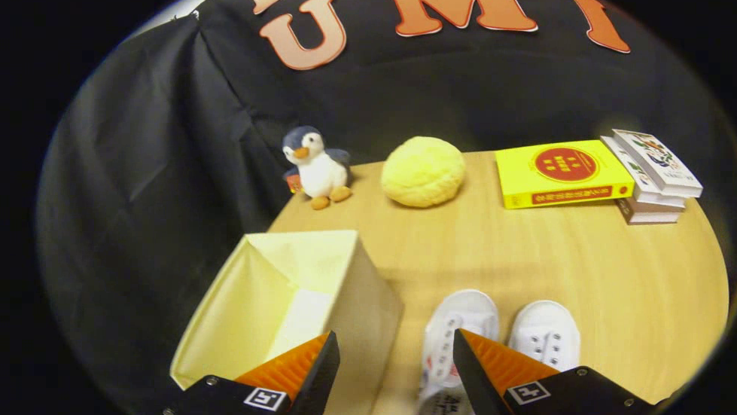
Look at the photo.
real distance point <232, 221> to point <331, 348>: 96.2 centimeters
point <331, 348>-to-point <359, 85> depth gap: 51.5 centimeters
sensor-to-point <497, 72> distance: 45.3 centimeters
